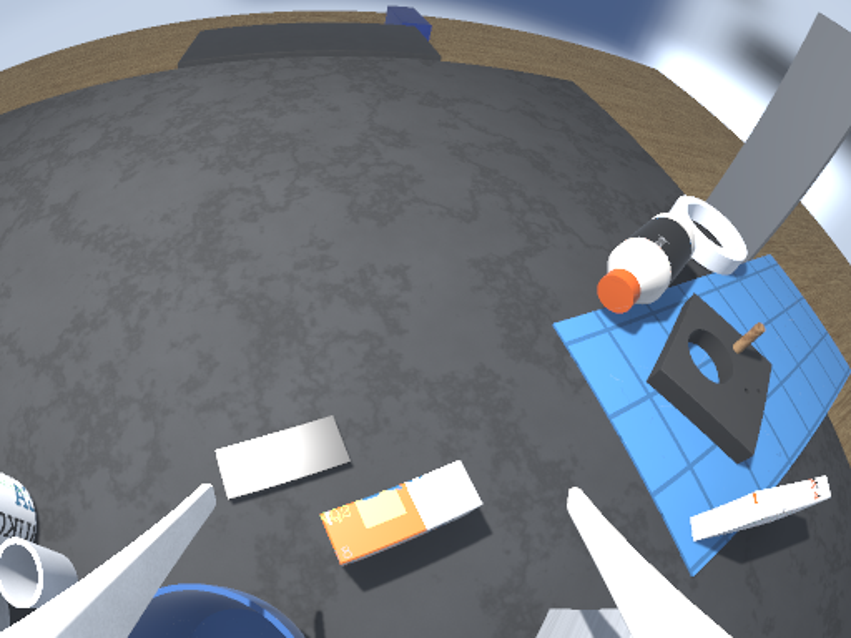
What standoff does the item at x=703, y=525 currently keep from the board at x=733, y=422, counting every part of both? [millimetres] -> 34 mm
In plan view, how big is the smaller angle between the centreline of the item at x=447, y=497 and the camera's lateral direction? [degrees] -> 25°
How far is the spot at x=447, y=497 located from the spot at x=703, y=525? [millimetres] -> 170 mm
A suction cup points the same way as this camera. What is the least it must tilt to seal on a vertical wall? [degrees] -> 53°
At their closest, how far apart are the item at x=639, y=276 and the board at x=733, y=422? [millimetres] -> 22 mm
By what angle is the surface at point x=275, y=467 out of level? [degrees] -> 0°
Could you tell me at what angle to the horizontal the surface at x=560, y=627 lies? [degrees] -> 90°
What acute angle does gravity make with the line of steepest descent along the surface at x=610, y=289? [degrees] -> 0°
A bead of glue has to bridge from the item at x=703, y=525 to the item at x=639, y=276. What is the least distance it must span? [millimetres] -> 149 mm
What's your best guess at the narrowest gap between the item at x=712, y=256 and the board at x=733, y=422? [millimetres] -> 87 mm
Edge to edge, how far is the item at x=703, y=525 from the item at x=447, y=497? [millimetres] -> 152 mm
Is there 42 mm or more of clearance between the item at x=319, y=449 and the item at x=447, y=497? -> No
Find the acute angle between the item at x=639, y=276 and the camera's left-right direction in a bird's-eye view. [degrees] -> 41°
